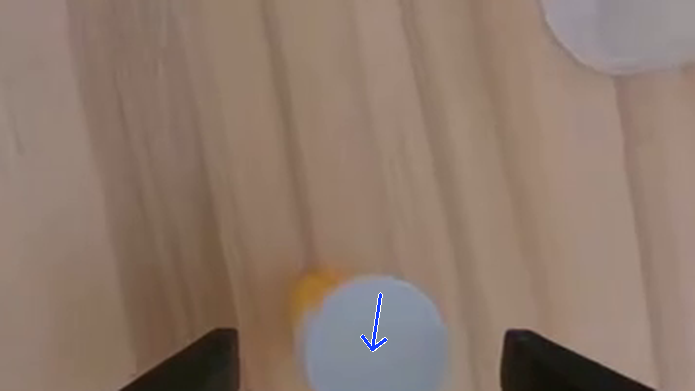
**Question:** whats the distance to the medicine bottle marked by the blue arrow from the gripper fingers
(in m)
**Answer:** 0.002m

